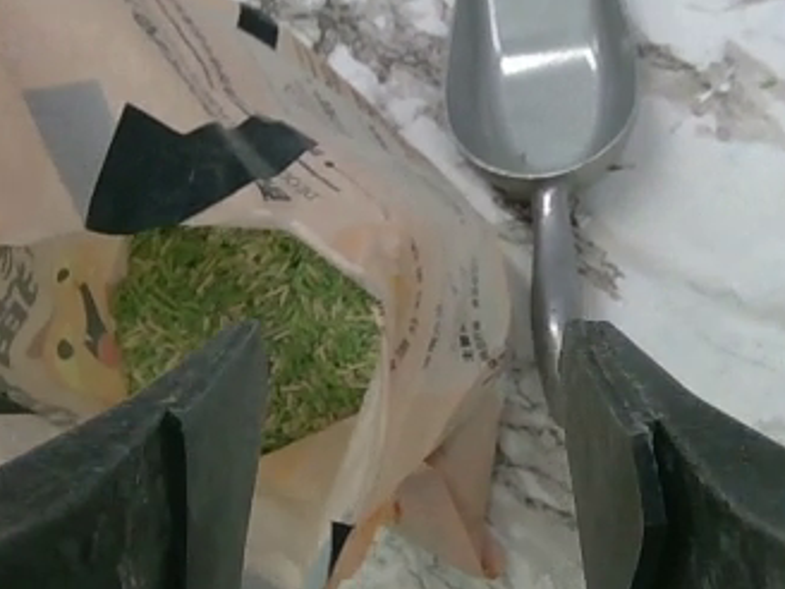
**Question:** Which edge of the photo, right or left, is the paper bag located at 94,96 nearer to?
**Answer:** left

**Question:** Suppose a camera move to centre the paper bag located at 94,96 is too small. Which side of centre will the paper bag located at 94,96 still be on, right or left?
**Answer:** left

